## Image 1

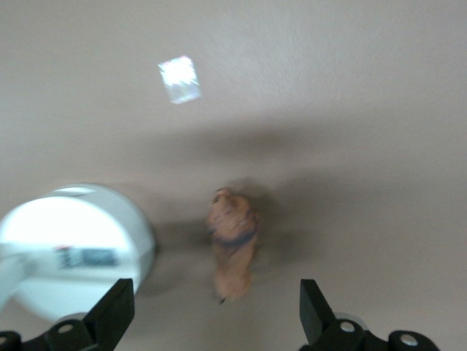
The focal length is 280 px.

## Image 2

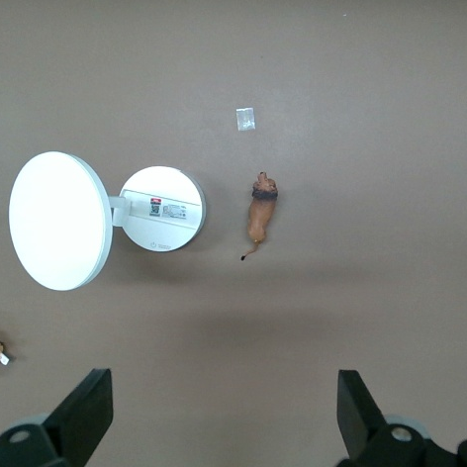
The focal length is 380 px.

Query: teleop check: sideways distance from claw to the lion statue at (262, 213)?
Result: Something like 24 mm to the right.
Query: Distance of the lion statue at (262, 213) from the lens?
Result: Roughly 500 mm.
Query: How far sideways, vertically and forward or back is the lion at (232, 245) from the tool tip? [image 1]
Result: Approximately 8 mm to the right, 19 mm up and 15 mm forward.
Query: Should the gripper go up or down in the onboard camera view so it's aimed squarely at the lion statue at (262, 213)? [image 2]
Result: Needs to go up.
